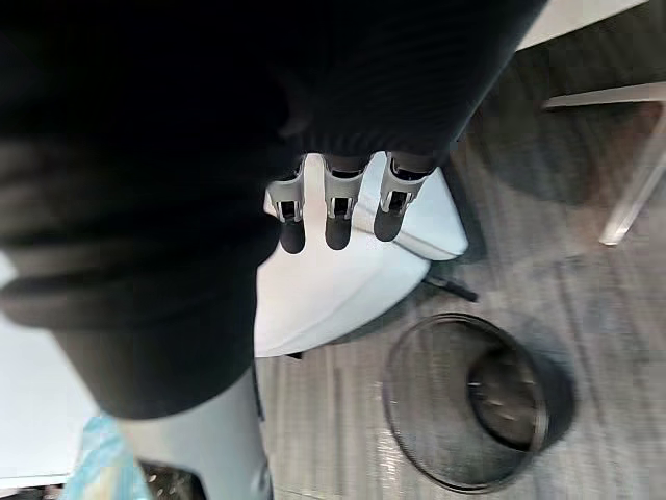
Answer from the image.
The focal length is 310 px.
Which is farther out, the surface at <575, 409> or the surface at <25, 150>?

The surface at <575, 409>.

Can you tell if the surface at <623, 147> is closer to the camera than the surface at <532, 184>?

Yes.

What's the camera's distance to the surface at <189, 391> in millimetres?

63 mm.

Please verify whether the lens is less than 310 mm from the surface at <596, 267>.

No.

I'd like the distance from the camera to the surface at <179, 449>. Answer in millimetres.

67 mm.

